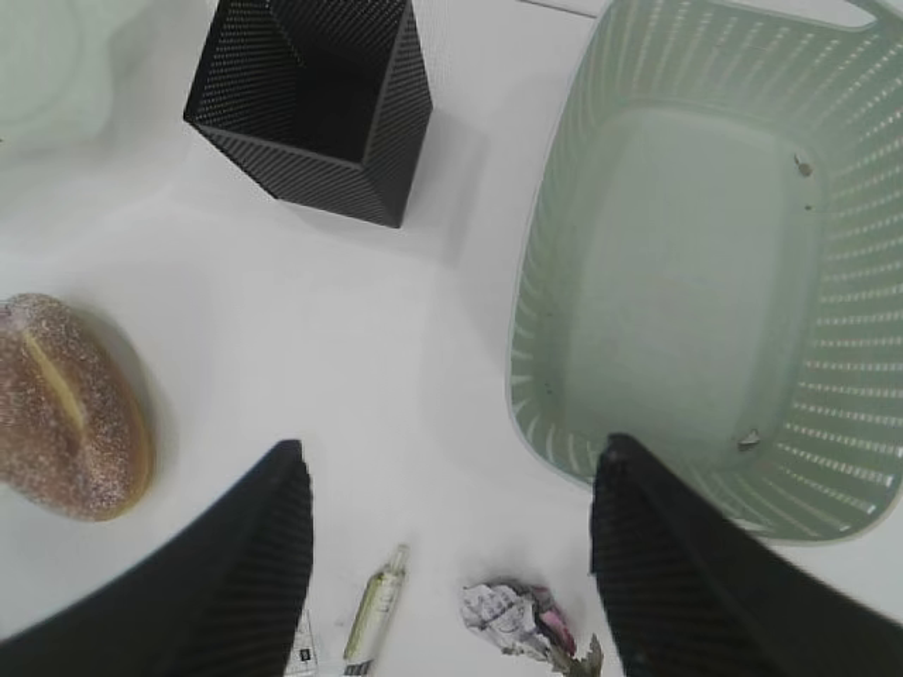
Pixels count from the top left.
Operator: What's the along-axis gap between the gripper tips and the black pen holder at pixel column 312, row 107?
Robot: 28.4 centimeters
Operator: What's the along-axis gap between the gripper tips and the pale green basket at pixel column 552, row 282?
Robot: 22.4 centimeters
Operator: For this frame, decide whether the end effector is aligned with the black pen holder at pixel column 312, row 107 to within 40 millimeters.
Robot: no
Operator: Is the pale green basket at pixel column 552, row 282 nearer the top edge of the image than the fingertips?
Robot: yes
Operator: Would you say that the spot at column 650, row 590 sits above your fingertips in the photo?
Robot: no
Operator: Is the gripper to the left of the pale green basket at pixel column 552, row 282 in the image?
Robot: yes
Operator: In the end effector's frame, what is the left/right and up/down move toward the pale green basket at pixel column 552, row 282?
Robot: right by 5.7 centimeters / down by 5.8 centimeters
